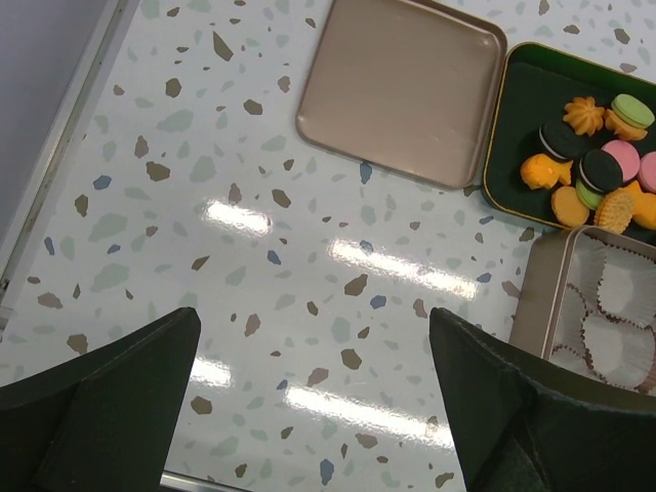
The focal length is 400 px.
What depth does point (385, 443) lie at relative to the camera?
35.8cm

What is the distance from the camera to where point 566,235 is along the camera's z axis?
35.5 cm

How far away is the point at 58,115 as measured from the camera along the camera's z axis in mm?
358

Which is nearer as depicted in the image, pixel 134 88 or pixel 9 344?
pixel 9 344

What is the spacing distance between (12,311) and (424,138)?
399 mm

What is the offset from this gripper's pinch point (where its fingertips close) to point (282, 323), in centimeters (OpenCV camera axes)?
(-3.9, 4.2, 21.0)

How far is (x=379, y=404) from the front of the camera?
0.361 metres

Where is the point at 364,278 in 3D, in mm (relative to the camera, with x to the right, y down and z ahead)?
(28, 27, 373)

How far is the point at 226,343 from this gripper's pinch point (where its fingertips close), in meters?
0.227

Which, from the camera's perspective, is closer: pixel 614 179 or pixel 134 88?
pixel 134 88

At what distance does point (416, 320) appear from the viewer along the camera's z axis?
37.5cm

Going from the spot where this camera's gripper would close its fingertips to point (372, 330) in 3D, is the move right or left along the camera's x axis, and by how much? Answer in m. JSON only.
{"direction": "right", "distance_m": 0.043}

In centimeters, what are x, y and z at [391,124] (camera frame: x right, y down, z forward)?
(5.6, -12.3, 39.4)

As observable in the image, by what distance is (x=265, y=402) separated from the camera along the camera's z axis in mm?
348

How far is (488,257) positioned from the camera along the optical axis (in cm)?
39.2

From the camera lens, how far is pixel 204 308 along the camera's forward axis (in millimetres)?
351

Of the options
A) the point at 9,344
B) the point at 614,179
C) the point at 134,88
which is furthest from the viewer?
the point at 614,179

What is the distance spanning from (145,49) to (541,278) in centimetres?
42.5

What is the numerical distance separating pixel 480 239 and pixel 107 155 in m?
0.357

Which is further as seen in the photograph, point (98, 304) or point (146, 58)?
point (146, 58)

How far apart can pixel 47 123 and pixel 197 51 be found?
15.0 cm

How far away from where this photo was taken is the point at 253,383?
0.349 meters

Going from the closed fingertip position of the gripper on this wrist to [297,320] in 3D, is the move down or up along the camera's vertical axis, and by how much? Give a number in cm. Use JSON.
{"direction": "down", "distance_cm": 3.9}

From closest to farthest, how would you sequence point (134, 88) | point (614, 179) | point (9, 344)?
1. point (9, 344)
2. point (134, 88)
3. point (614, 179)

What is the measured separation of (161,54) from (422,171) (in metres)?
0.272

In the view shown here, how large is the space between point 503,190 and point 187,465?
15.25 inches

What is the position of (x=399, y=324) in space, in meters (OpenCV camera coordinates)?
(0.060, 0.070, 0.372)
